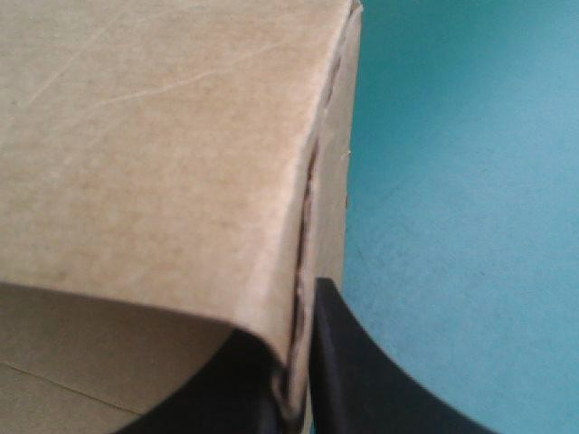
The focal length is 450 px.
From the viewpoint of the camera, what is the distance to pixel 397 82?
1.167 feet

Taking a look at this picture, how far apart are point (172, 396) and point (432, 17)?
0.393 meters

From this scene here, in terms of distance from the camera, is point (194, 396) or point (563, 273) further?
point (563, 273)

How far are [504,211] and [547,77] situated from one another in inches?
5.06

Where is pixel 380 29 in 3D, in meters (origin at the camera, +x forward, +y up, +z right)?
(0.380, 0.141, 0.078)

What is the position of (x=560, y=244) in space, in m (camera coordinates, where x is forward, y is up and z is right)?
(0.295, -0.032, 0.178)

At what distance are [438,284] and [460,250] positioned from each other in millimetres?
29

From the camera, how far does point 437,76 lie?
358 millimetres

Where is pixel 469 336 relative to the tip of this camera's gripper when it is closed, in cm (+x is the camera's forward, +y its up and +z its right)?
(14.8, -5.2, 10.7)

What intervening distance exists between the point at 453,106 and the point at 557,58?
0.102 metres

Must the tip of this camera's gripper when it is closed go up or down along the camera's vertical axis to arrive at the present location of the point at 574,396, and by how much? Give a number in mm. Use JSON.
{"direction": "down", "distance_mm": 82}

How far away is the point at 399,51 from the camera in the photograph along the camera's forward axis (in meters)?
0.370

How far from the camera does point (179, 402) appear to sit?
6.6 centimetres

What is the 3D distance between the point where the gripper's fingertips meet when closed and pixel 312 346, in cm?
2.9

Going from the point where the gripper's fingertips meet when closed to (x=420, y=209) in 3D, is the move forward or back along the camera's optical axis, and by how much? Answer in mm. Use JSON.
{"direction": "forward", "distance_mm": 185}

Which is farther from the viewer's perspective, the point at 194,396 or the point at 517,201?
the point at 517,201

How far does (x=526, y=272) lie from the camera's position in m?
0.287

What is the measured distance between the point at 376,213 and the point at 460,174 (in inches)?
2.67

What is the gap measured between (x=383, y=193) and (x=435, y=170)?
0.043 metres

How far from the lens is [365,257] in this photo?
292 mm

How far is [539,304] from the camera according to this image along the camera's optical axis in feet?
0.915

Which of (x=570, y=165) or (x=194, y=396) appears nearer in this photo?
(x=194, y=396)

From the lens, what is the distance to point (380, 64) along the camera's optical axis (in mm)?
364

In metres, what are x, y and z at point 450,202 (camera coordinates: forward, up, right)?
(0.309, -0.005, 0.112)

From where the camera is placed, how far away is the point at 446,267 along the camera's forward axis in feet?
0.948
